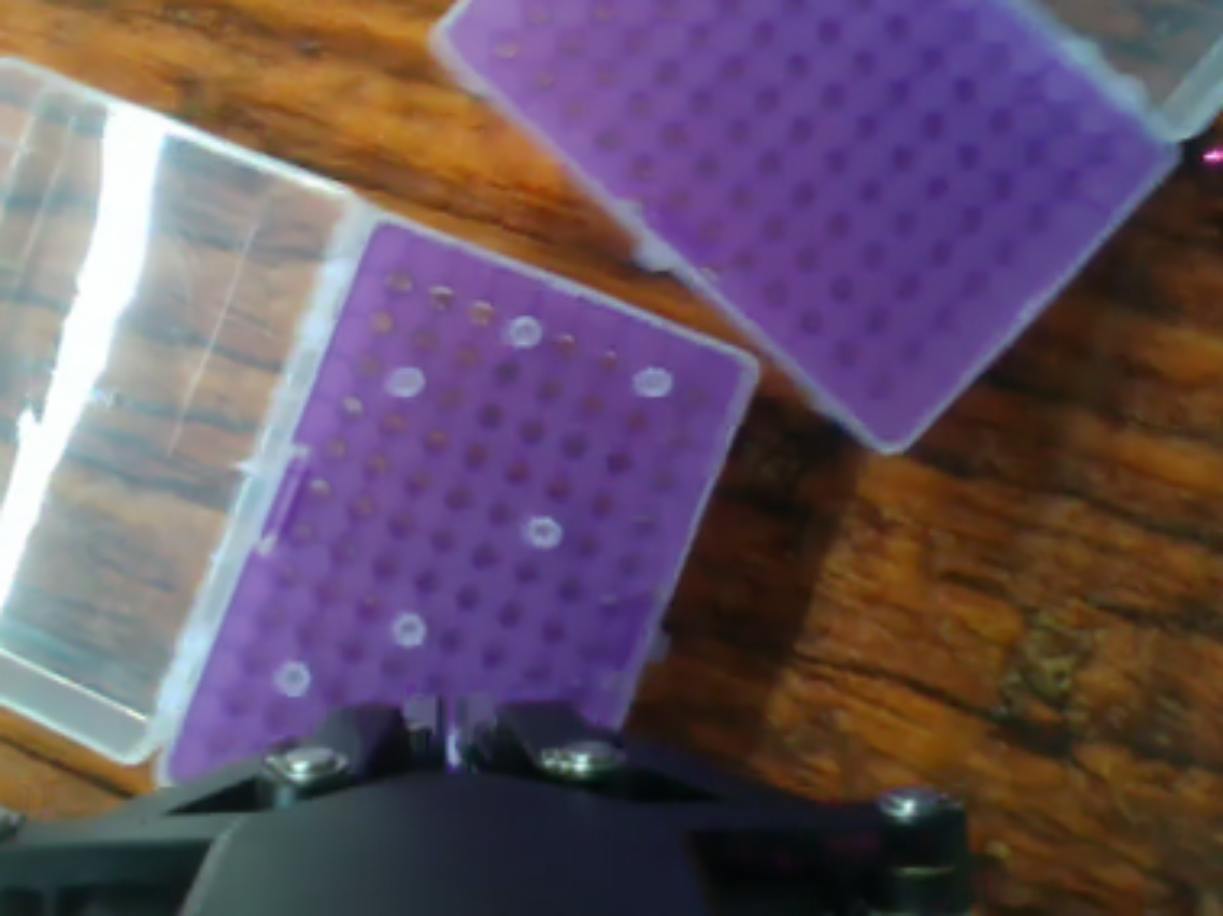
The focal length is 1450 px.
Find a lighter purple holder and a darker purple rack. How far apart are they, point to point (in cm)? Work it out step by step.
Lighter purple holder: at (866, 146), depth ≈ 28.2 cm
Darker purple rack: at (521, 414), depth ≈ 28.4 cm
Offset across the image ≈ 8.4 cm
Depth offset = 28.4 - 28.2 = 0.2 cm
Distance = √(offset across the image² + depth offset²) = √(8.4² + 0.2²) = 8.4 cm
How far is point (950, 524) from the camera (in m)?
0.328
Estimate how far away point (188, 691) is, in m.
0.289
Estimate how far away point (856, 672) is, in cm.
32.9
